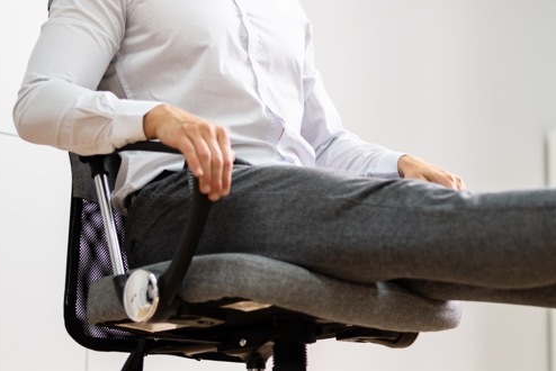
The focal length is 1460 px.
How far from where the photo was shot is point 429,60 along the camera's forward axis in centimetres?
435

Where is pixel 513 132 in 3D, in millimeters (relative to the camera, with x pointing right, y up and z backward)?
(740, 168, -4540)

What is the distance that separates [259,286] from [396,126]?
2.39 metres

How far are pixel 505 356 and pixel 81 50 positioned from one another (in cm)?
246

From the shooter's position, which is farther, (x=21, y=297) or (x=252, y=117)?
(x=21, y=297)

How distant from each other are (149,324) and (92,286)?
0.15 m

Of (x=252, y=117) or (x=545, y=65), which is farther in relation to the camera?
(x=545, y=65)

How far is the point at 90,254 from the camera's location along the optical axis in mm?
2324

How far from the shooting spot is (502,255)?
1.70 meters

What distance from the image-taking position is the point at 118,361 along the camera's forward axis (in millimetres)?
3016

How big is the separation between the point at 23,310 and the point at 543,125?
2236 millimetres

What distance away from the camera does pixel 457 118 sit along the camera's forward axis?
440 cm

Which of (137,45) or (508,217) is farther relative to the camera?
(137,45)

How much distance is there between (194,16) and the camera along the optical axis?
2331mm

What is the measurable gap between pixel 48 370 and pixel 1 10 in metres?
0.72

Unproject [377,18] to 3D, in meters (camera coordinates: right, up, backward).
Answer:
(0.29, 0.49, -4.23)

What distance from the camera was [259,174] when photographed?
6.53ft

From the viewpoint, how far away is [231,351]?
7.20 ft

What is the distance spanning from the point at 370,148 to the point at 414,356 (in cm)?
175

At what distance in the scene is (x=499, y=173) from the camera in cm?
447

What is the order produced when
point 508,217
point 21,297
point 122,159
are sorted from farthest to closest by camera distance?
1. point 21,297
2. point 122,159
3. point 508,217

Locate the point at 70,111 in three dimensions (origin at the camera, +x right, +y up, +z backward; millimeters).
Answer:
(-285, 102, -2053)

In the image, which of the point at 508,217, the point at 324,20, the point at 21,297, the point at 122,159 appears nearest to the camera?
the point at 508,217
